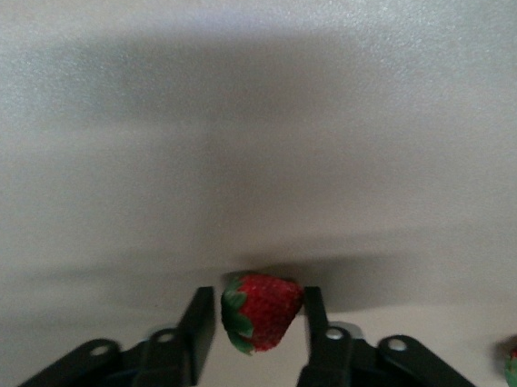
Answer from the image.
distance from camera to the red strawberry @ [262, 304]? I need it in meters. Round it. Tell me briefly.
The red strawberry @ [262, 304] has a depth from the camera of 0.14m.
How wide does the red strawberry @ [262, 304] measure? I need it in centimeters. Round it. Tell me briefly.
Width-wise, the red strawberry @ [262, 304] comes in at 3cm.
